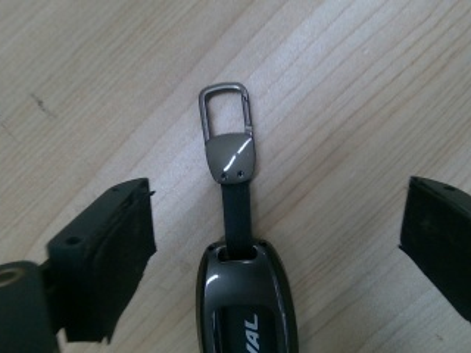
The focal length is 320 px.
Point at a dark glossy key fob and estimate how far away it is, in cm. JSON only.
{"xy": [246, 312], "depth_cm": 12.9}
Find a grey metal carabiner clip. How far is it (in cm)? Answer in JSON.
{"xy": [230, 150], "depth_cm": 12.9}
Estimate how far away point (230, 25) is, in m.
0.14
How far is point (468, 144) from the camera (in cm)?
13.1
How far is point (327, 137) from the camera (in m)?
0.14
